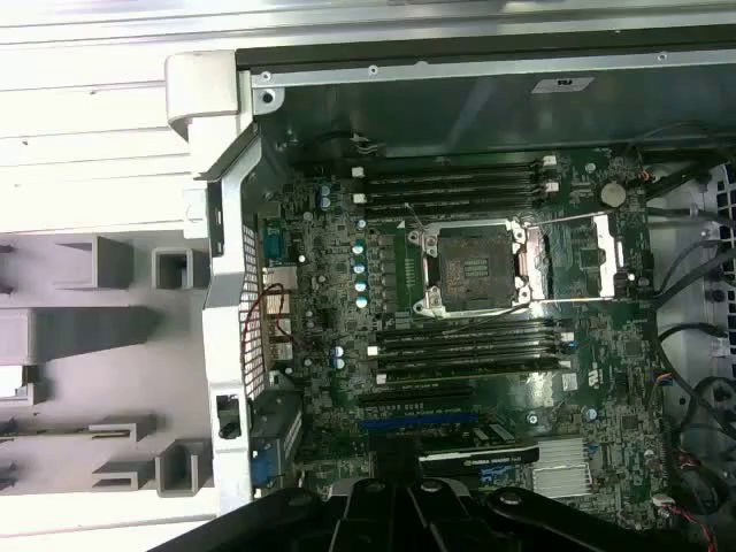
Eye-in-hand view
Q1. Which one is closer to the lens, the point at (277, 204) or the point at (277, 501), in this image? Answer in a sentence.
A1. Comparing the point at (277, 204) and the point at (277, 501), the smaller distance from the camera belongs to the point at (277, 501).

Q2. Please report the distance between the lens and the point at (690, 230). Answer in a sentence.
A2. From the lens, the point at (690, 230) is about 37.9 cm away.

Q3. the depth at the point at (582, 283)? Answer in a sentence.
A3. The camera's distance to the point at (582, 283) comes out to 36.2 cm.

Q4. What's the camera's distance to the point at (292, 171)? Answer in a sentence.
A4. From the lens, the point at (292, 171) is about 36.2 cm away.

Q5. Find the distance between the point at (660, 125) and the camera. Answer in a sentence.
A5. From where the picture was taken, the point at (660, 125) is about 32.6 cm away.

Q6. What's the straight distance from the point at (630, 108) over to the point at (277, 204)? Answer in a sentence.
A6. distance from the point at (630, 108) to the point at (277, 204) is roughly 24.5 cm

